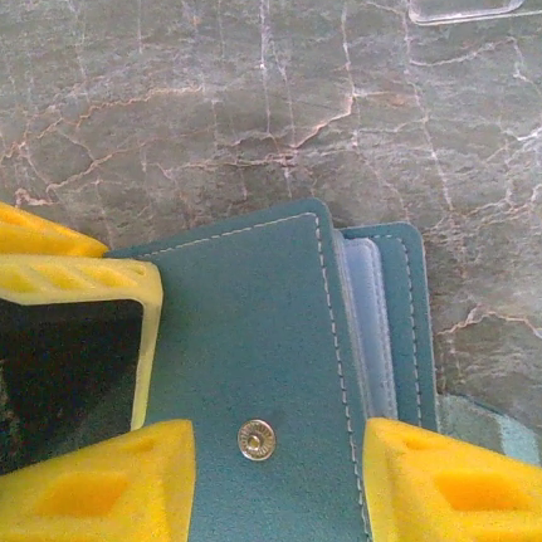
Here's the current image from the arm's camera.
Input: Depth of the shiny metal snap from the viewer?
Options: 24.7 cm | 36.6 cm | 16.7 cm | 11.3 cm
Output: 11.3 cm
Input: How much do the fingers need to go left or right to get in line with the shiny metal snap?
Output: Left: 0.5 cm
